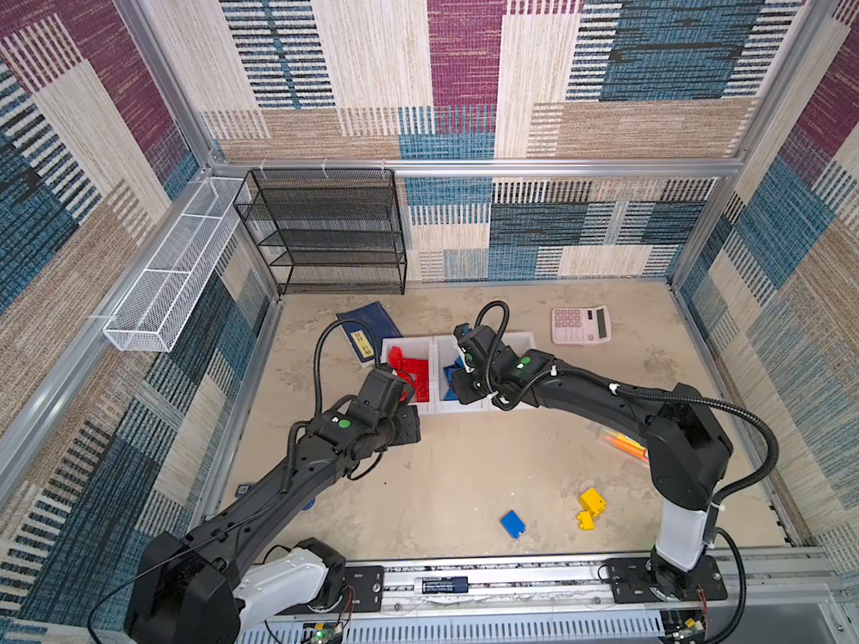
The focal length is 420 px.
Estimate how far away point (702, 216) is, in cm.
107.7
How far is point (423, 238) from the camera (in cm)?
115.3
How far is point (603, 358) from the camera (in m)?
1.059
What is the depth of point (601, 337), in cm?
106.7
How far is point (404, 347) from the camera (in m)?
1.015
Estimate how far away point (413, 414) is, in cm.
76.5
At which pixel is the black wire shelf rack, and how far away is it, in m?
(319, 230), 1.114 m
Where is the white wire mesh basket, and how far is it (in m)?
(149, 318), 0.710 m
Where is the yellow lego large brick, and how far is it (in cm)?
(595, 504), 81.5 cm
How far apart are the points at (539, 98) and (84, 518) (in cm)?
107.9
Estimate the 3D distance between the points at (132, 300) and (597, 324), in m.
0.978
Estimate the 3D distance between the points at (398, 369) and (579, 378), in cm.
53.3
